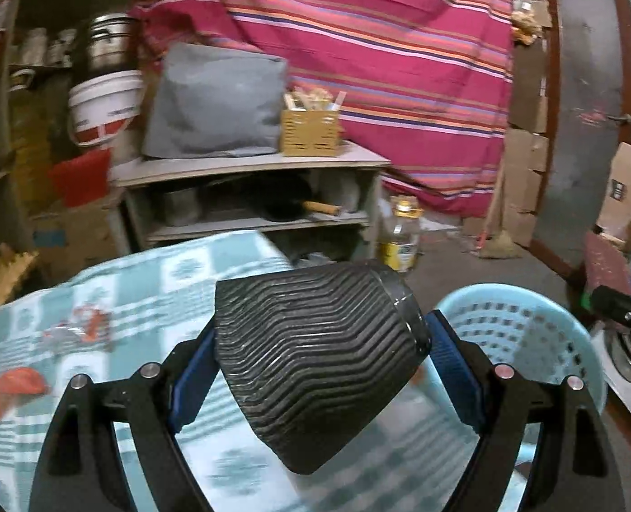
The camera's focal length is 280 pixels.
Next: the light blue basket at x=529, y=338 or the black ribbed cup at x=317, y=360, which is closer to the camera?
black ribbed cup
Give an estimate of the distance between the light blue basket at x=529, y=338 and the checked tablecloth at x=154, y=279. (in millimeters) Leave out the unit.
566
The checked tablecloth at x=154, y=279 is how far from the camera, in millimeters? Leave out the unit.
367
